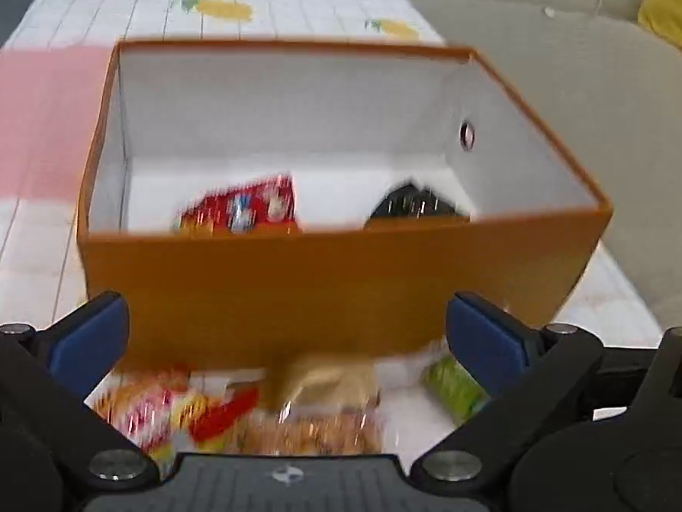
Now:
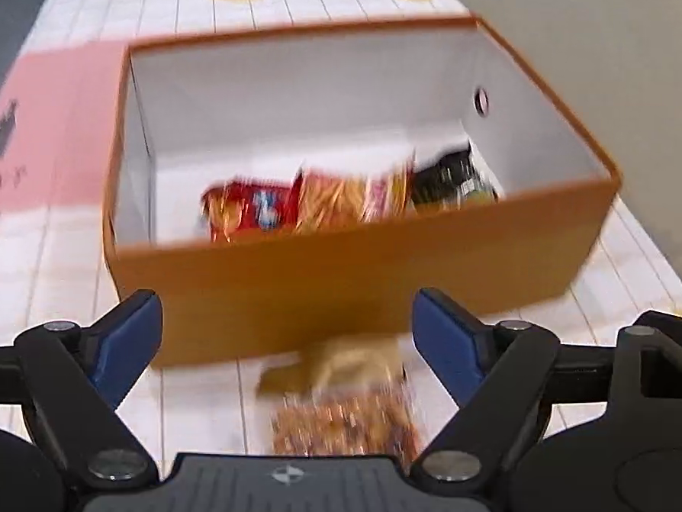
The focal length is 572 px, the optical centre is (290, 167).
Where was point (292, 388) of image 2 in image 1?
[260, 403]
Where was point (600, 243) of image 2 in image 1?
[584, 278]
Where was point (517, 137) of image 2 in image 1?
[502, 171]
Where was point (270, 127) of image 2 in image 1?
[251, 143]
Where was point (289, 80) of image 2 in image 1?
[276, 95]
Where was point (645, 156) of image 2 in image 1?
[624, 204]
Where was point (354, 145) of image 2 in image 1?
[334, 169]
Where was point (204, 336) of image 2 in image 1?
[170, 341]
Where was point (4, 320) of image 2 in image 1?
out of view
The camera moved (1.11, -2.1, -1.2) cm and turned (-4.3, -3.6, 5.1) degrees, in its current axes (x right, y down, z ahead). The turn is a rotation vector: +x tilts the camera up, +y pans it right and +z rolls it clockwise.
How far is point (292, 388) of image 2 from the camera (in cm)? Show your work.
Match in image 1: (260, 403)
Lens distortion: too large to triangulate
Depth ~ 32.0 cm
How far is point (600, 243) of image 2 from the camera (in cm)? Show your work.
Match in image 1: (584, 278)
Lens distortion: too large to triangulate
Depth ~ 40.8 cm
